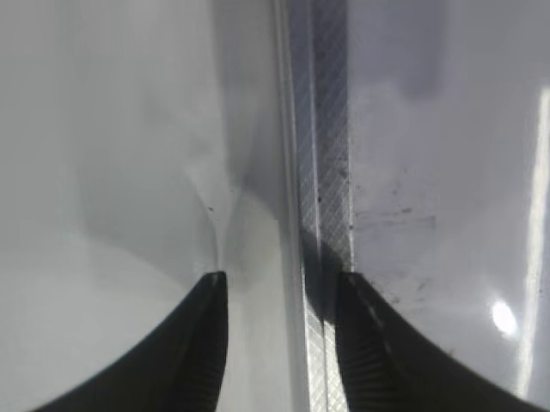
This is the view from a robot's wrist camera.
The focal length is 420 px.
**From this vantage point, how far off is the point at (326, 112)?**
11.1 centimetres

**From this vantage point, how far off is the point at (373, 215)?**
12.1 centimetres

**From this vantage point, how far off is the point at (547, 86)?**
12.2 centimetres

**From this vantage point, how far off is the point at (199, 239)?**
12.0 centimetres

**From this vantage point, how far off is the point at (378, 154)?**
11.7 centimetres

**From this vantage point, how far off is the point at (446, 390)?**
6.5 centimetres

